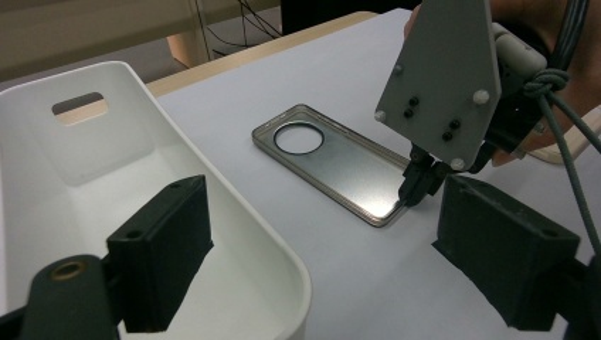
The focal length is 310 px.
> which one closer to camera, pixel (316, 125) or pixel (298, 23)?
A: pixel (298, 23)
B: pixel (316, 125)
B
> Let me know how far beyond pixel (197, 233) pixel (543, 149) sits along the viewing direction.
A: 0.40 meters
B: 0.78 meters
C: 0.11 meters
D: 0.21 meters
D
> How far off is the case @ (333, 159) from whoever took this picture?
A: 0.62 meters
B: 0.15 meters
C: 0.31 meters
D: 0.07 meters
C
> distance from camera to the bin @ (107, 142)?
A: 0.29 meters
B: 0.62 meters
A
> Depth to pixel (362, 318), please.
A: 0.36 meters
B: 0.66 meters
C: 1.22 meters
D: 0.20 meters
D
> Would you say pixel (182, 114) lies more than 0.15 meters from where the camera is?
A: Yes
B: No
A
